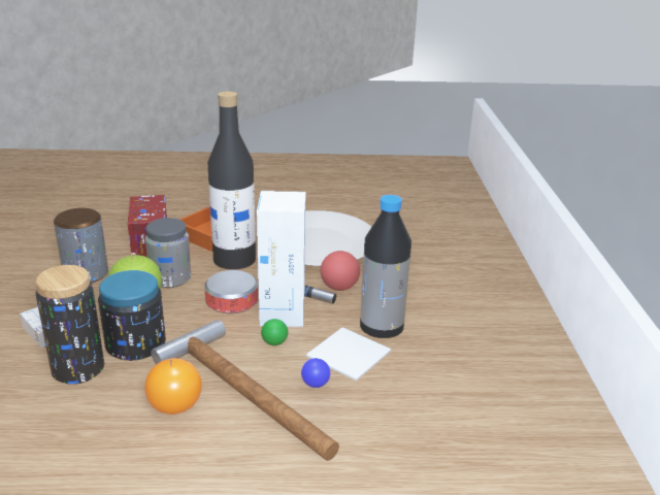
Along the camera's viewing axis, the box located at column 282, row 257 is 1.024 m out.
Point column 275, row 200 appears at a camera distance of 1.020 m.
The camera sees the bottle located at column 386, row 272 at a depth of 1.007 m.
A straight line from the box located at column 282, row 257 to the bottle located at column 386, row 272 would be 0.153 m long.
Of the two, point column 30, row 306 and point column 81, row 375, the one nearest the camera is point column 81, row 375.
